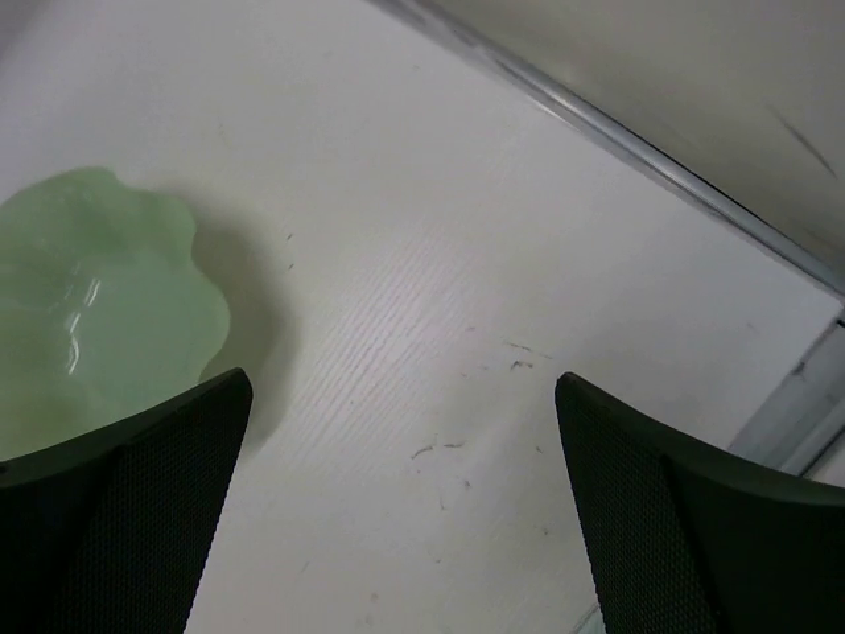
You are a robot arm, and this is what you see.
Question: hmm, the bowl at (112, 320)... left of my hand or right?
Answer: left

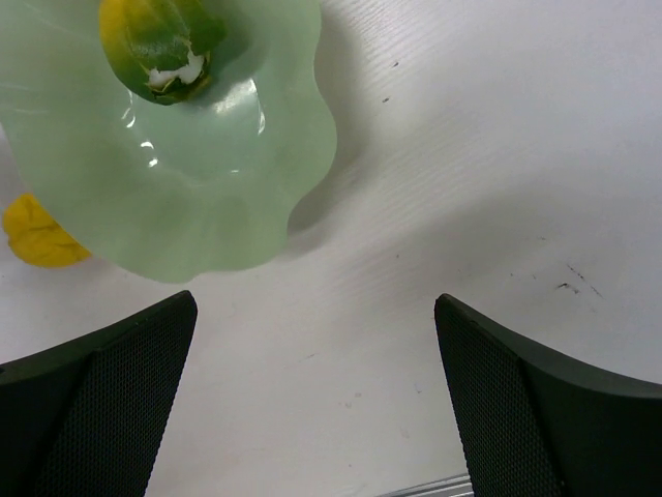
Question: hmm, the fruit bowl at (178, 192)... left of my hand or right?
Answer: left

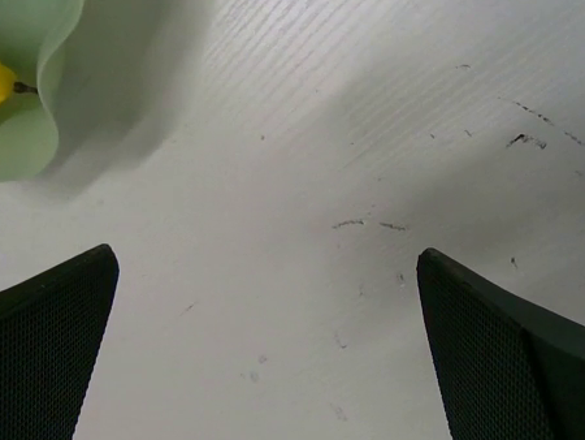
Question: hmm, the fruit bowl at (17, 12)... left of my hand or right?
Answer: left

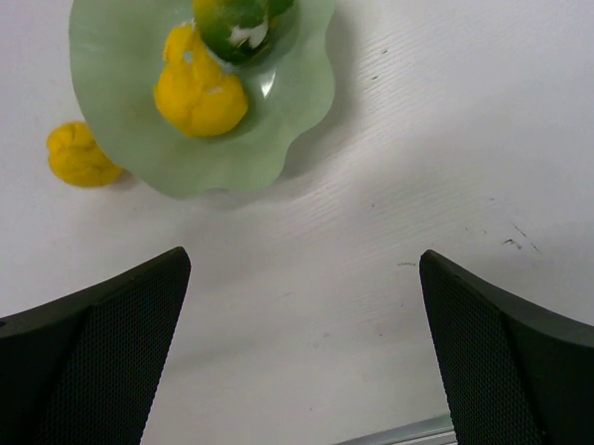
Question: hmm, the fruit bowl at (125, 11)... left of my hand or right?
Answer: left

